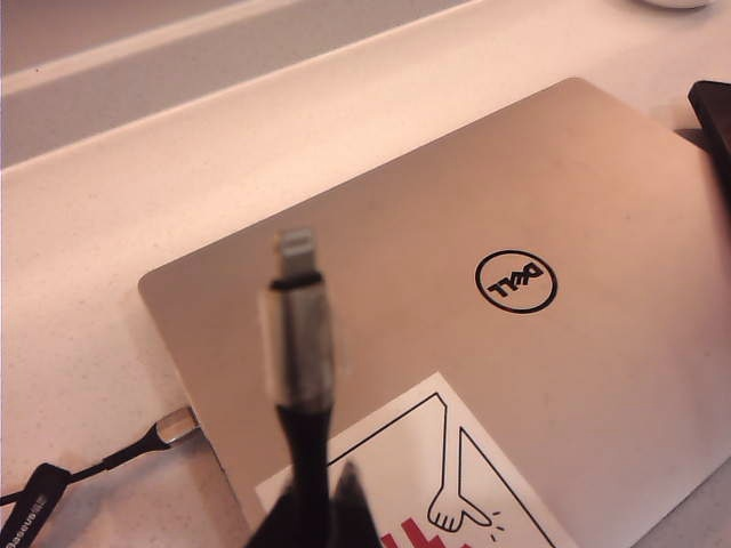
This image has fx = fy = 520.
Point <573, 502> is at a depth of 199 millimeters.
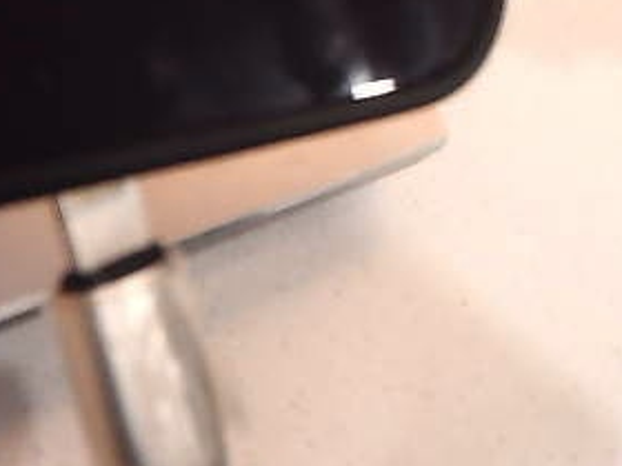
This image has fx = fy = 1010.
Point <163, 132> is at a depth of 70 millimeters.
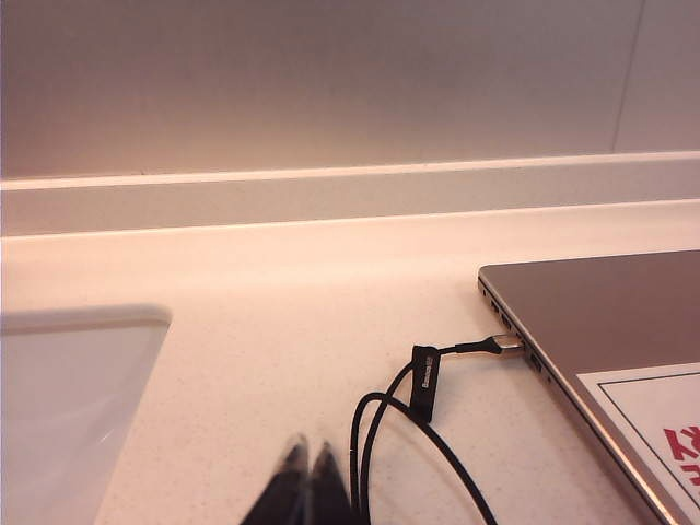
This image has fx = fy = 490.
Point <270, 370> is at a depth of 300 millimeters.
